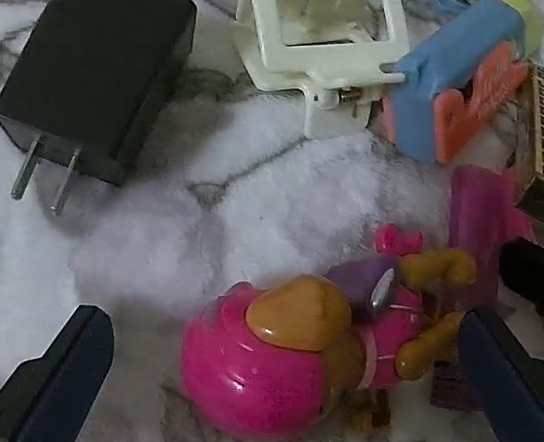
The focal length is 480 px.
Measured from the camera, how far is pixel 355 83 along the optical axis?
0.427ft

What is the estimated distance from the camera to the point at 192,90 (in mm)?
145

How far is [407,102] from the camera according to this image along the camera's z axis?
13.5 centimetres

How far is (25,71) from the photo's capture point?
107mm

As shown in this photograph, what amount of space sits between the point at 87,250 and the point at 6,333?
1.32 inches

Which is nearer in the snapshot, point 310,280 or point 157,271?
point 310,280

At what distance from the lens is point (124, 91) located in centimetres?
11.2

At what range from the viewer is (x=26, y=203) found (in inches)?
4.88

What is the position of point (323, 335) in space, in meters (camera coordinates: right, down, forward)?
(0.011, 0.024, 0.096)

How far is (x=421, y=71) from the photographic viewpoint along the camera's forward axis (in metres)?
0.128

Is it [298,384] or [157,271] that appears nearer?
[298,384]

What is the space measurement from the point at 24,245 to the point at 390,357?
0.102m

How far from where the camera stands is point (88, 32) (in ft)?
0.369

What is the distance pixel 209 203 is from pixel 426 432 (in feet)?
0.317

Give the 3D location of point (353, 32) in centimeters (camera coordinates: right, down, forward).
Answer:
(2.7, -6.3, 14.9)

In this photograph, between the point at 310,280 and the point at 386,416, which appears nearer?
the point at 310,280

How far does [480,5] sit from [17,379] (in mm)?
173

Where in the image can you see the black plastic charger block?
[98, 76]
